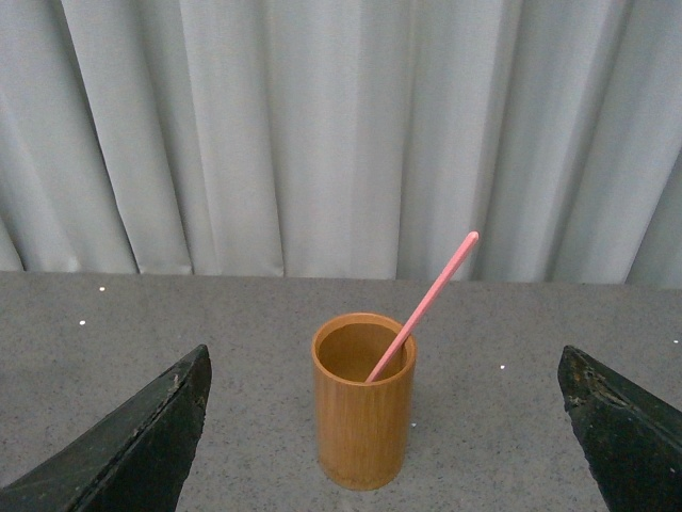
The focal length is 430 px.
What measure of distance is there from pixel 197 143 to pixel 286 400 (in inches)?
13.59

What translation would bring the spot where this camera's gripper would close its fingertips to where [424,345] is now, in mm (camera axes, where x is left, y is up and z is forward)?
(-92, -79, 412)

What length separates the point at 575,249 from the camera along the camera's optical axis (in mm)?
658

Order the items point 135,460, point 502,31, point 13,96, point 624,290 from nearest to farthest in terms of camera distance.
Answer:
point 135,460
point 502,31
point 13,96
point 624,290

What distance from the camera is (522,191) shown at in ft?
1.990

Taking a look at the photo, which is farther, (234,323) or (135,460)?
(234,323)

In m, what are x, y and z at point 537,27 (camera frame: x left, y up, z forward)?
(-0.232, 0.277, 0.498)

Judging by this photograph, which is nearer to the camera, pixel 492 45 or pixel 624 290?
pixel 492 45

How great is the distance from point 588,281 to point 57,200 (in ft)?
2.621

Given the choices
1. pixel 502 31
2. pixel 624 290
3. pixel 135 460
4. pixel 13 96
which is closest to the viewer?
pixel 135 460

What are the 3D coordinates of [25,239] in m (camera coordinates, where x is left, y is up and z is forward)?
(0.492, 0.034, 0.652)

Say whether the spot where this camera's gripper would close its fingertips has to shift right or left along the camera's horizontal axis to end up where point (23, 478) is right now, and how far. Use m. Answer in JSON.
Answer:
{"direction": "left", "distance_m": 0.054}

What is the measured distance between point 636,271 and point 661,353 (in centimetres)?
20.0

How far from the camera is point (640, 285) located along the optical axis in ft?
2.188

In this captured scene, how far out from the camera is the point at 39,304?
58.1 centimetres

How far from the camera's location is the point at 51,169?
56.1cm

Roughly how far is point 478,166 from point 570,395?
500 mm

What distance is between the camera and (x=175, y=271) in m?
0.646

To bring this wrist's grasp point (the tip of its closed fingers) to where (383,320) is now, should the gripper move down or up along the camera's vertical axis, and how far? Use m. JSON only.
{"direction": "down", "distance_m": 0.027}

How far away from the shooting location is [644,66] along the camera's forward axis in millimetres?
512

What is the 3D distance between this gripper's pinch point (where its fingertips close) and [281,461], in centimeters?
32.9

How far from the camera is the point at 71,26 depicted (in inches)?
18.06

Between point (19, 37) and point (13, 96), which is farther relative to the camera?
point (13, 96)

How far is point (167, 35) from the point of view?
0.501 metres

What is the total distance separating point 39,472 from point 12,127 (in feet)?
2.129

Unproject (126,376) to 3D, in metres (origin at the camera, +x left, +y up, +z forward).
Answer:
(0.241, -0.128, 0.470)

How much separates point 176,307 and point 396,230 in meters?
0.325
